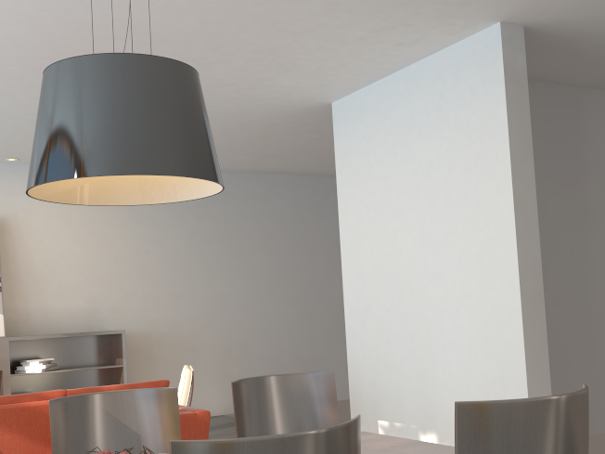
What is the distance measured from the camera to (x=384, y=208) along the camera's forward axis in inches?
272

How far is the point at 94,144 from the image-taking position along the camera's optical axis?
2.19 meters

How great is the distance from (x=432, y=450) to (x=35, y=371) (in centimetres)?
683

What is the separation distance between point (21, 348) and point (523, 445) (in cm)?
813

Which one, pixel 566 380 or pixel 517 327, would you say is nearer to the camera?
pixel 517 327

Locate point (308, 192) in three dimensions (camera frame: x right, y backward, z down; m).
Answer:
(0.09, -11.48, -0.47)

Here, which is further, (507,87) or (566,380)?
(566,380)

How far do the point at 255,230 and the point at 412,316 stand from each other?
4749mm

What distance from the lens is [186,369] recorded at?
21.9ft

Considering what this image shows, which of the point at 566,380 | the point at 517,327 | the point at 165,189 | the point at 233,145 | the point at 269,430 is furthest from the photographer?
the point at 233,145

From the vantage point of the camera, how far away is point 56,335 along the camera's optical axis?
29.3 ft

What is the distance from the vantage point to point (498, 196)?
5702 millimetres

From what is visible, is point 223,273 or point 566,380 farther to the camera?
point 223,273

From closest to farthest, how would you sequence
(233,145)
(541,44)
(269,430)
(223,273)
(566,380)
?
(269,430), (541,44), (566,380), (233,145), (223,273)

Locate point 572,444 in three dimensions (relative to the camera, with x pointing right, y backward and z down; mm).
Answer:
(703, -2106, 566)

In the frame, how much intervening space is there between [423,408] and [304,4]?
10.5 ft

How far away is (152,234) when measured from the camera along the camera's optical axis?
33.8 ft

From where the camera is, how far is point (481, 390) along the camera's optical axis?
5840 millimetres

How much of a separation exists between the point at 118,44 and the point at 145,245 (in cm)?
477

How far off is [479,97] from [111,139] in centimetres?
415

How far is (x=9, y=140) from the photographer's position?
8463 mm

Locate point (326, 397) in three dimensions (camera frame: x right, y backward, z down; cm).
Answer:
(10, -344, 72)

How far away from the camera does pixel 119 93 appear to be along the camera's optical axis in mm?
2231
